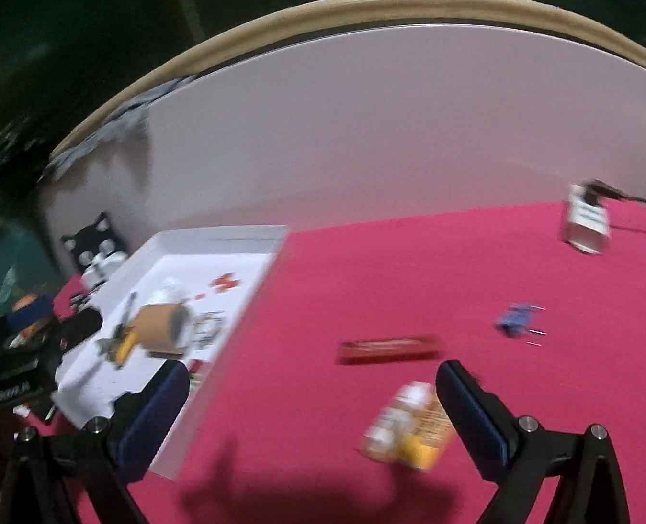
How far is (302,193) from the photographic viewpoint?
0.382m

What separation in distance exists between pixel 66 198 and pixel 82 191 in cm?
6.6

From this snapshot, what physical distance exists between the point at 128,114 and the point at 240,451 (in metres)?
0.434

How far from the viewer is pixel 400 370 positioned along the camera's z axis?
211 mm

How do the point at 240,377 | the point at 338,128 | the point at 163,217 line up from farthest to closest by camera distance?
the point at 163,217 → the point at 338,128 → the point at 240,377

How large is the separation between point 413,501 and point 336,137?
0.361 meters

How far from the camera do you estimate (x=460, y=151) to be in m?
0.320

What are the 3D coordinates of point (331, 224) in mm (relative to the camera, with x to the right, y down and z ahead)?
(12, -51, 405)

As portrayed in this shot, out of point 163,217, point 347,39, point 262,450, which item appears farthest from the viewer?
point 163,217

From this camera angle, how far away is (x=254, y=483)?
0.519ft

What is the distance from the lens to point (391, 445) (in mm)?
154

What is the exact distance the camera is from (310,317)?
279 millimetres

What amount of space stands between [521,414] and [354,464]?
121 mm

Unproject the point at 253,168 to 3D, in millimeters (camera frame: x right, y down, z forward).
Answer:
(-90, -124, 366)

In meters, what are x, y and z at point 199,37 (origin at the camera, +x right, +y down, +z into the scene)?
(-0.193, -0.370, 0.341)

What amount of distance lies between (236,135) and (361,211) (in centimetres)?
19.3

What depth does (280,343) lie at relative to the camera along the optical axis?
262 millimetres

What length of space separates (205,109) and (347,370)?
34.5 cm

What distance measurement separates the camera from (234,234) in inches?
15.20

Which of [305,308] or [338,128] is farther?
[338,128]

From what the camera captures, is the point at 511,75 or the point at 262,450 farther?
the point at 511,75

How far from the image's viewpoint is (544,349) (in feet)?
0.593
